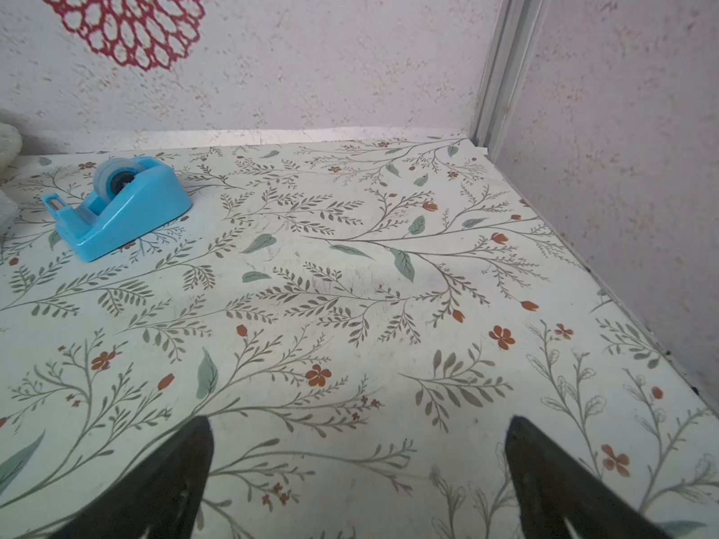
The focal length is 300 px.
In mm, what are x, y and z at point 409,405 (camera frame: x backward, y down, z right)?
(-179, 74, 29)

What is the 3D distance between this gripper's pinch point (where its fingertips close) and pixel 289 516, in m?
0.08

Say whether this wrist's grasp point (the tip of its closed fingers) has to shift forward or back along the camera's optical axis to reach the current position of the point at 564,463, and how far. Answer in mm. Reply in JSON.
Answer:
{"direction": "back", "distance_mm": 22}

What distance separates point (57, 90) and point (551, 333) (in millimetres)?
597

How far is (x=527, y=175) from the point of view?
0.41 m

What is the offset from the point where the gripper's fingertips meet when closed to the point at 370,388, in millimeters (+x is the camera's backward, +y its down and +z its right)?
(-89, 19, 6)

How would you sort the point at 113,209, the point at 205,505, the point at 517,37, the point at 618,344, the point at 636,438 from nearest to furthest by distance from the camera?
the point at 205,505 → the point at 636,438 → the point at 618,344 → the point at 113,209 → the point at 517,37

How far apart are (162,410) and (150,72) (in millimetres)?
401

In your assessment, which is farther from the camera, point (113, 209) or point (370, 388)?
point (113, 209)

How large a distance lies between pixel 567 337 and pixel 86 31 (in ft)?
1.86

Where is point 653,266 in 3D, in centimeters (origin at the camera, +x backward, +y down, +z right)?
(-26.6, -0.2, 26.0)

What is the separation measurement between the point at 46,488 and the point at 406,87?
49.7cm

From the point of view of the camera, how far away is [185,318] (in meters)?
0.22

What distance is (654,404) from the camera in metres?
0.18

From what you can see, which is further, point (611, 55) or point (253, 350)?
point (611, 55)

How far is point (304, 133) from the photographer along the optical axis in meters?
0.44

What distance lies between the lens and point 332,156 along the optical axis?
39.1 centimetres

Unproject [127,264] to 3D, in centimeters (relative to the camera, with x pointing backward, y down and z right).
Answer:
(-25.3, -0.4, -19.5)

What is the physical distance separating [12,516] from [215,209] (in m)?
0.23

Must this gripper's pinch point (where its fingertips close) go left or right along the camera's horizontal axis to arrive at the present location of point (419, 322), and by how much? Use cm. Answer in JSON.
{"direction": "right", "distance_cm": 4.2}

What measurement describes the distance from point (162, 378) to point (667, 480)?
28.3cm

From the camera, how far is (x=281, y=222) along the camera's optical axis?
0.29 m

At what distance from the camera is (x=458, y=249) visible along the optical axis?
0.894 feet

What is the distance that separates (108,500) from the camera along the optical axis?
0.211ft

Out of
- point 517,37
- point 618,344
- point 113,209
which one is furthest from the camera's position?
point 517,37

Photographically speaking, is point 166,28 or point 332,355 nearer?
point 332,355

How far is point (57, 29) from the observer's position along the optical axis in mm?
340
